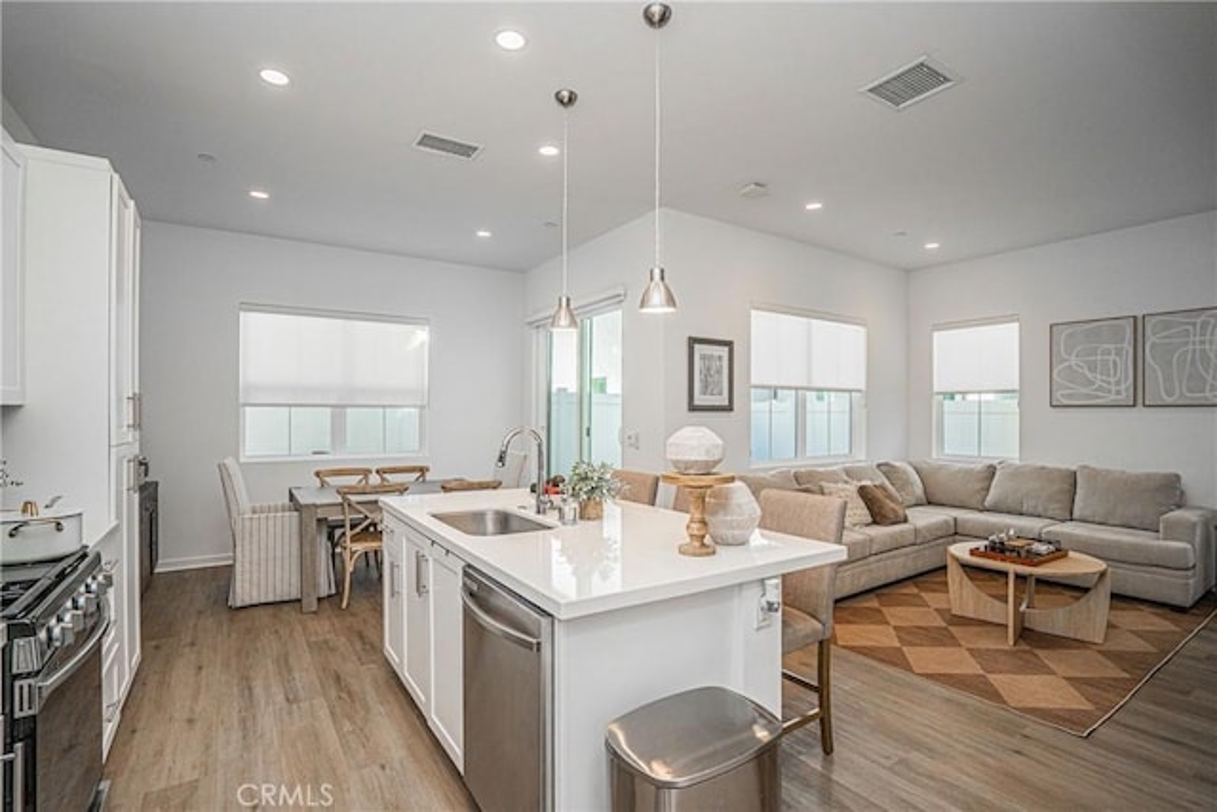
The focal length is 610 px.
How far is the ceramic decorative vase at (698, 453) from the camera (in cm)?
190.5
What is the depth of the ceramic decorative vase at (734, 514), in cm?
207.2
